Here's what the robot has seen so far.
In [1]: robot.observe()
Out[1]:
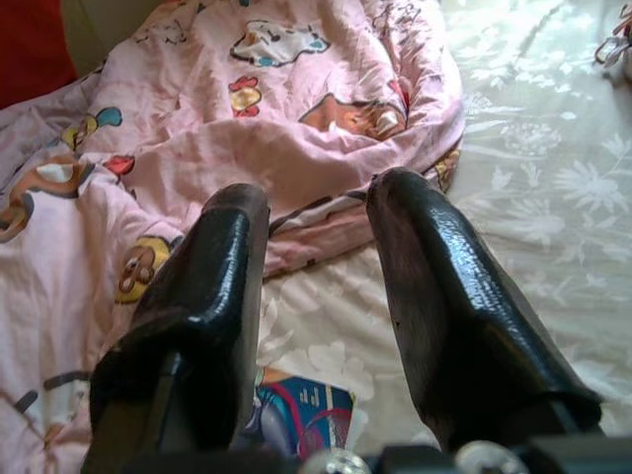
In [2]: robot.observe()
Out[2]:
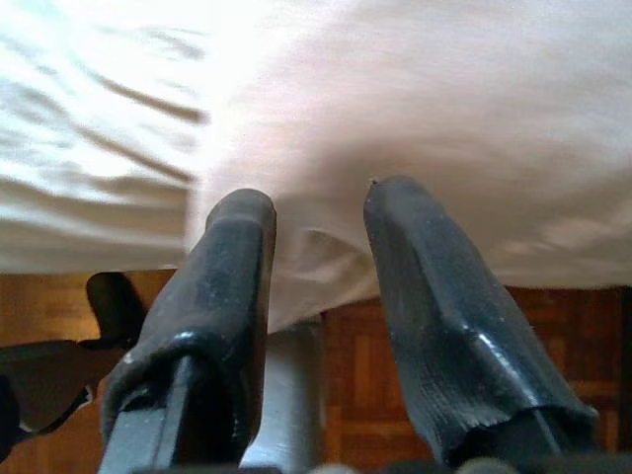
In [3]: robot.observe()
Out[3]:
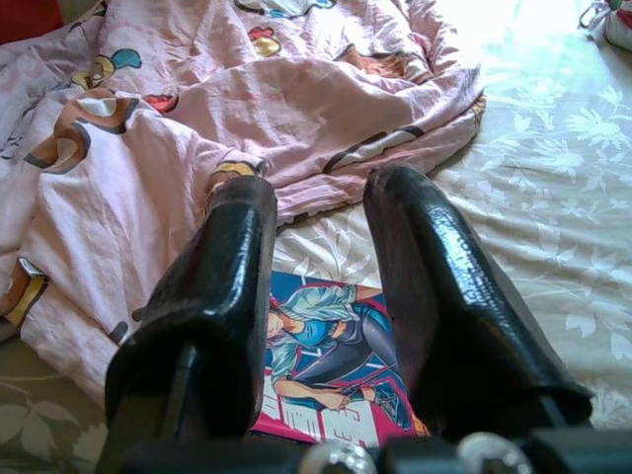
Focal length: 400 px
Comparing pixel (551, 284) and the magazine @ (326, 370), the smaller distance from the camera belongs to the magazine @ (326, 370).
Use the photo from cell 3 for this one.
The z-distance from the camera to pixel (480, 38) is seven hundred forty-three millimetres.
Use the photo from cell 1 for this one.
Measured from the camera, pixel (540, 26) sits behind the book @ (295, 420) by four hundred fifty-five millimetres.
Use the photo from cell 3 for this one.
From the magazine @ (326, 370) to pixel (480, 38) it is six hundred ninety-six millimetres.
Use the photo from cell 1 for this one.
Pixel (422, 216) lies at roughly seventy-one millimetres from the camera.
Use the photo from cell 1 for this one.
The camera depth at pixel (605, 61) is six hundred ninety-five millimetres.
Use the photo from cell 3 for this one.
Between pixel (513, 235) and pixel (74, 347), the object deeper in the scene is pixel (513, 235).
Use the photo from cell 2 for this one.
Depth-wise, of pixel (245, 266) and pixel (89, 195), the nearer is pixel (245, 266).
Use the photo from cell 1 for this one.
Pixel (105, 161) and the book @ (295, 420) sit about four hundred twenty-seven millimetres from each other.
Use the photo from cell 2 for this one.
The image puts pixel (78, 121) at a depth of two hundred twenty-eight millimetres.
